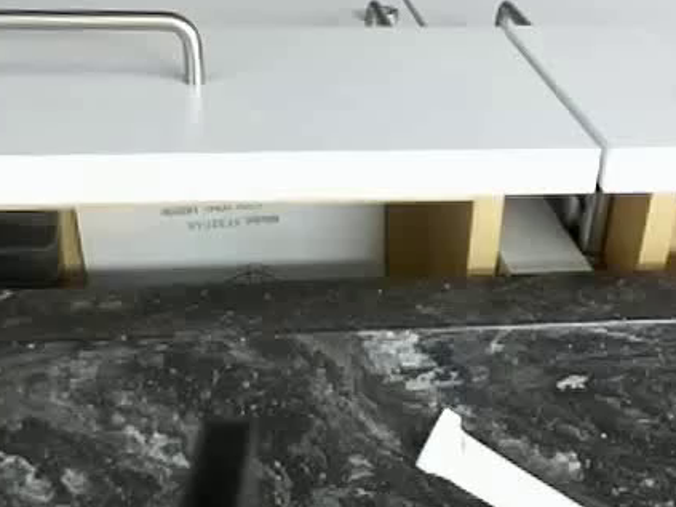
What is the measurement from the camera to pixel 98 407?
434 mm

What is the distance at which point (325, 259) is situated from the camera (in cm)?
58.1

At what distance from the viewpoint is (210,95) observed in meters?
0.50

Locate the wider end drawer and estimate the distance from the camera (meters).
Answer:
(307,112), 0.491 meters

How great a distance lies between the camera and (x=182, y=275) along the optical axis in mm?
575

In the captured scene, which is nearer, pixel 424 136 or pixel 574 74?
pixel 424 136

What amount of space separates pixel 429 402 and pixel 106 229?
0.20 m

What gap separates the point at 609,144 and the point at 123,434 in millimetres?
223

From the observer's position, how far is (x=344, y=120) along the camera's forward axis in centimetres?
48.5

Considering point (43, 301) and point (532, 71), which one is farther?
point (532, 71)

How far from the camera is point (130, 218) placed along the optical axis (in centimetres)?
56.3

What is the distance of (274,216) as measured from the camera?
0.57 m

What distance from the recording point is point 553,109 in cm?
50.1

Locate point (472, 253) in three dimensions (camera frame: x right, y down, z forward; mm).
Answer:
(58, 0, 504)

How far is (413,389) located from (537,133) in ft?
0.39

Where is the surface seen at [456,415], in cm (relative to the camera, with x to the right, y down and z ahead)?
(4.6, 6.3, 45.6)

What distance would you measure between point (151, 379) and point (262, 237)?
6.09 inches

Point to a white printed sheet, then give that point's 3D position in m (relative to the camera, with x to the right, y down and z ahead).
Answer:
(227, 240), at (-0.054, -0.006, 0.572)
